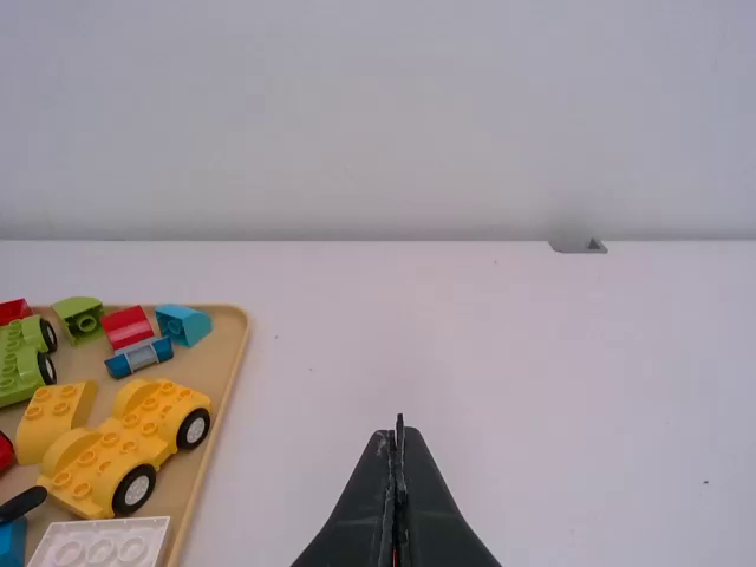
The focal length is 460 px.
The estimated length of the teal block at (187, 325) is 0.045 m.
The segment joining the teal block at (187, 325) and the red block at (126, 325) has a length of 0.047 m.
